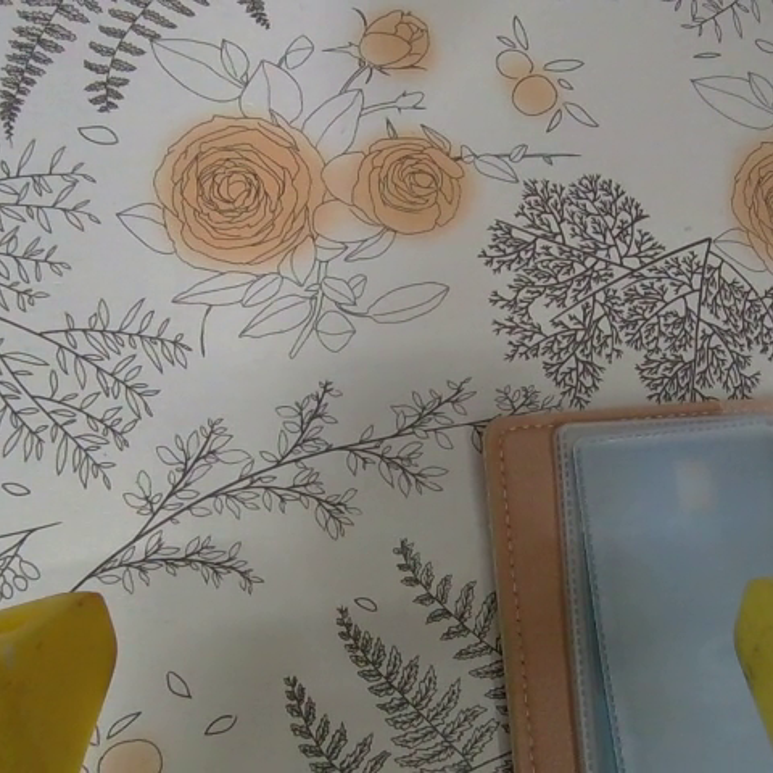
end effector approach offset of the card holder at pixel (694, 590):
42 mm
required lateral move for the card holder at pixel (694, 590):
right
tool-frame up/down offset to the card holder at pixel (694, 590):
36 mm down
